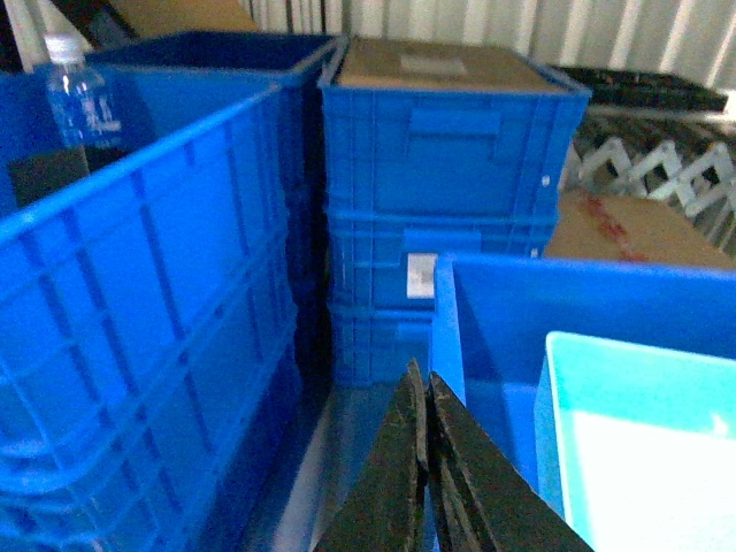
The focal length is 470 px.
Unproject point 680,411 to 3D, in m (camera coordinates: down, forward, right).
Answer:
(0.126, 0.476, 0.307)

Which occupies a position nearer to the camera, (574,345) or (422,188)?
(574,345)

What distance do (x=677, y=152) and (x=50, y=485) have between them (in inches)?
46.79

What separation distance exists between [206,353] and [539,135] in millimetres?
441

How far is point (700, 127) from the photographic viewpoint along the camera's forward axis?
3.521ft

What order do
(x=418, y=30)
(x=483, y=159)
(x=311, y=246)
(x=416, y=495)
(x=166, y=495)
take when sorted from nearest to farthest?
1. (x=416, y=495)
2. (x=166, y=495)
3. (x=483, y=159)
4. (x=311, y=246)
5. (x=418, y=30)

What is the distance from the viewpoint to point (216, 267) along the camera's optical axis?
431 millimetres

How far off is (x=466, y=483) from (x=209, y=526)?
0.47 metres

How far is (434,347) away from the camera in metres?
0.36

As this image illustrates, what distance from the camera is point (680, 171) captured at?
1.01 meters

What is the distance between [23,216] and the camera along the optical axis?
0.22 metres

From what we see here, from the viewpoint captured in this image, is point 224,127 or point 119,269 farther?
point 224,127

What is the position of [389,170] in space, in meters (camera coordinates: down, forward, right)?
(-0.143, 0.567, 0.011)

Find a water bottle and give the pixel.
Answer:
(78, 104)

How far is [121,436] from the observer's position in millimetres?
314

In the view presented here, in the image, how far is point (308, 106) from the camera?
0.61 metres

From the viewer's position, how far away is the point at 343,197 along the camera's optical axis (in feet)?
1.92

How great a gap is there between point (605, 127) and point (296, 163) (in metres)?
0.77
